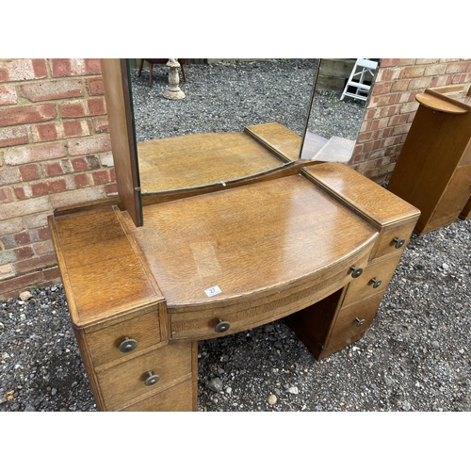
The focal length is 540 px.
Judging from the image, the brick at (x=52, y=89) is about 0.20 meters long.
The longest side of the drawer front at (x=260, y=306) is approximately 0.60 meters.
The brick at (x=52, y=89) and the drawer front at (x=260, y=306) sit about 0.95 meters from each other.
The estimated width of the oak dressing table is 1.07 meters.
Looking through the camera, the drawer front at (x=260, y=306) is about 1.55 meters away.
